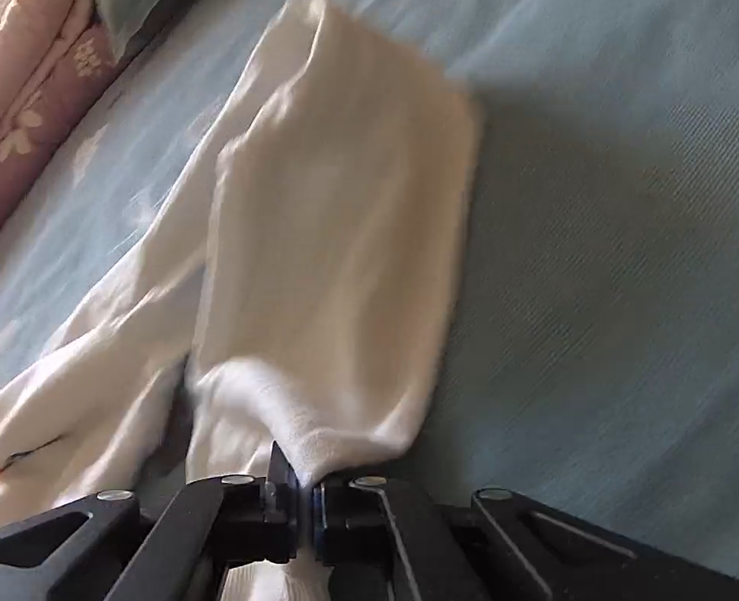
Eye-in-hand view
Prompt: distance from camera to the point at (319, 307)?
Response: It's about 15.5 centimeters away.

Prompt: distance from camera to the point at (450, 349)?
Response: It's about 15.0 centimeters away.

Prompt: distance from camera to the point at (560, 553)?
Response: It's about 7.4 centimeters away.

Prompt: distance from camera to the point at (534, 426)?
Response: It's about 13.5 centimeters away.

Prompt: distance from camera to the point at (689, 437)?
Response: It's about 10.9 centimeters away.

